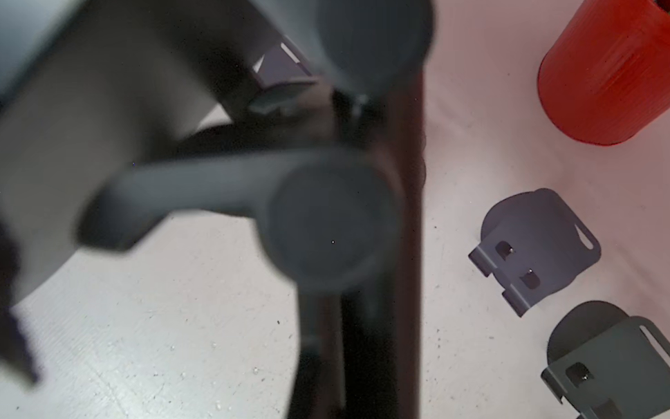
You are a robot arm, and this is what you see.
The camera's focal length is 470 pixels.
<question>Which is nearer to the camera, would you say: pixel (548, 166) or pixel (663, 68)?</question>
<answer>pixel (663, 68)</answer>
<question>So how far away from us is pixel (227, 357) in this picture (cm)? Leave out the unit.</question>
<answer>38.0</answer>
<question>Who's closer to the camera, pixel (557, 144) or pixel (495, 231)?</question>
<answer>pixel (495, 231)</answer>
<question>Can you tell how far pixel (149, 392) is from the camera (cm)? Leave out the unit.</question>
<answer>37.8</answer>
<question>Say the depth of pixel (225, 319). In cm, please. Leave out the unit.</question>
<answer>38.7</answer>
